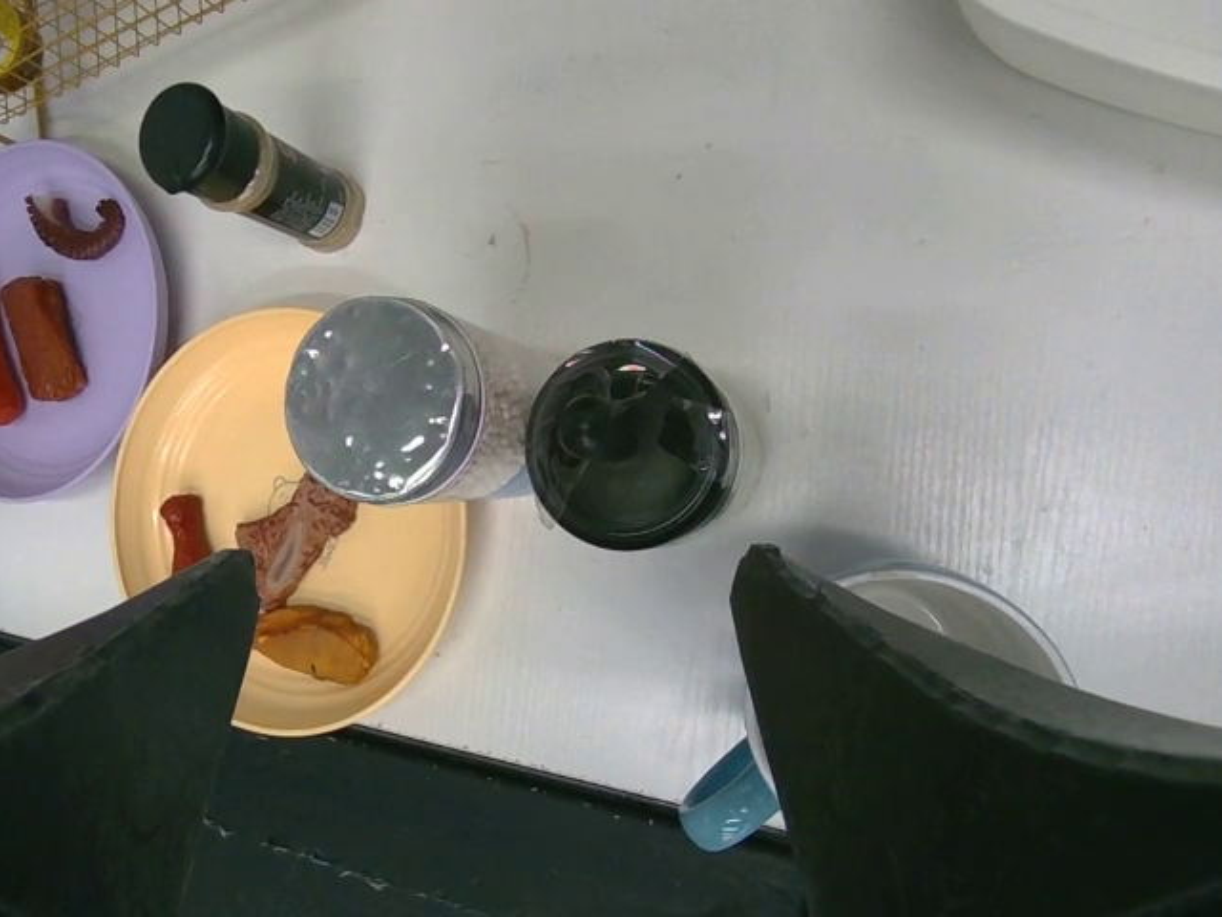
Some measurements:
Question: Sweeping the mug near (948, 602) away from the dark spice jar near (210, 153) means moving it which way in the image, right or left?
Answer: right

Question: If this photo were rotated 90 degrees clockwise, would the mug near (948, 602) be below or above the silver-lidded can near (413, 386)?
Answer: below

